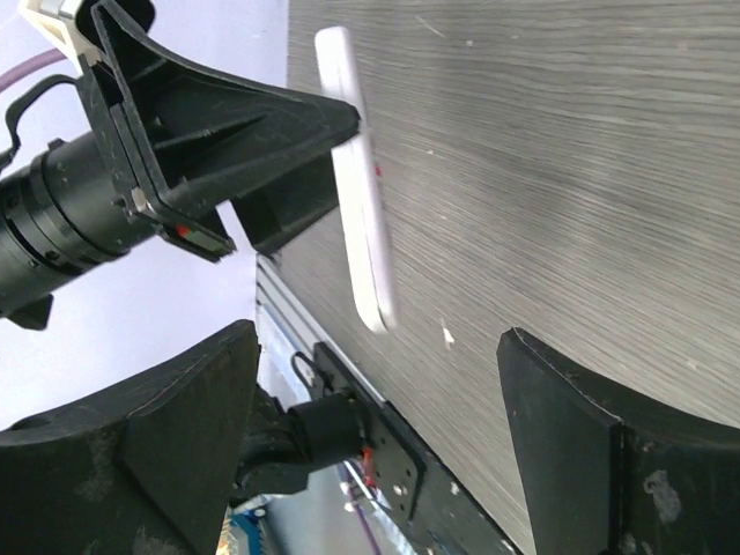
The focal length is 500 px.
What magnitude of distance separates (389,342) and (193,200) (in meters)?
0.257

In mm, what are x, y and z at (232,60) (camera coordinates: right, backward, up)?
(-158, -583, 251)

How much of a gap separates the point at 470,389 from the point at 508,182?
141 mm

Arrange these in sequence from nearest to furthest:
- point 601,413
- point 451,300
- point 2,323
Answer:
1. point 601,413
2. point 451,300
3. point 2,323

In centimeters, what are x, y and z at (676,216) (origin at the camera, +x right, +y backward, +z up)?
(12.8, -20.2, 2.5)

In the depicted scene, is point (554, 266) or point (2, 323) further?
point (2, 323)

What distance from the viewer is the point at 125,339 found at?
66.7 cm

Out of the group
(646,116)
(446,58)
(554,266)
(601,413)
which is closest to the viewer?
(601,413)

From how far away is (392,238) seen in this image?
39.7cm

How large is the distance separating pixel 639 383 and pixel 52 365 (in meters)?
0.665

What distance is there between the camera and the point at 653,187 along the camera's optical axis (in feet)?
0.685

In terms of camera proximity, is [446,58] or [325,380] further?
[325,380]

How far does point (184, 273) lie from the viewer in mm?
672

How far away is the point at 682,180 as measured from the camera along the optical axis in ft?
0.649

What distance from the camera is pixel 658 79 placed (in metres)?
0.201

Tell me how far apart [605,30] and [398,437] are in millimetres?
326

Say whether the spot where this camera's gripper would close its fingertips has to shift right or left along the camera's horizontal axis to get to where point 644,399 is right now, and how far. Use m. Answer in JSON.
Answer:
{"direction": "right", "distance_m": 0.047}

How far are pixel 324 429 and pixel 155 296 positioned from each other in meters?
0.344

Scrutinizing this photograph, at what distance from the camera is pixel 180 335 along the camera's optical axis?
0.705 meters

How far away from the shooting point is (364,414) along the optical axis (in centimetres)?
46.1

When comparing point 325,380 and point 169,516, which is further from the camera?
point 325,380

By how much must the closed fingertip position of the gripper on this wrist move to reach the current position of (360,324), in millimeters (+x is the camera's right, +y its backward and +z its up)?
(-11, -316, -26)

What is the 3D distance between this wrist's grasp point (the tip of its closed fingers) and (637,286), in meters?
0.139

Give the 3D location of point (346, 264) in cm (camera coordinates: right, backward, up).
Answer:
(-2.2, -47.5, 1.2)

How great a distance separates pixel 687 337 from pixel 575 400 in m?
0.151

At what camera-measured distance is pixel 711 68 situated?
0.183 meters

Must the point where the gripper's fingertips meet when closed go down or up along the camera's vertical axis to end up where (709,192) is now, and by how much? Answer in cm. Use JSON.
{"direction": "up", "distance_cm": 5.1}
